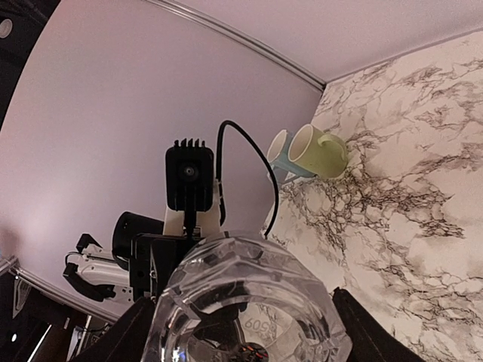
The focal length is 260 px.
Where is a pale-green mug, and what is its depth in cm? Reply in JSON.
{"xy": [319, 152], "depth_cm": 45.5}
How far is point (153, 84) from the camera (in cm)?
71.0
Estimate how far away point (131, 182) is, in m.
0.722
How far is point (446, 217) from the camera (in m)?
0.235
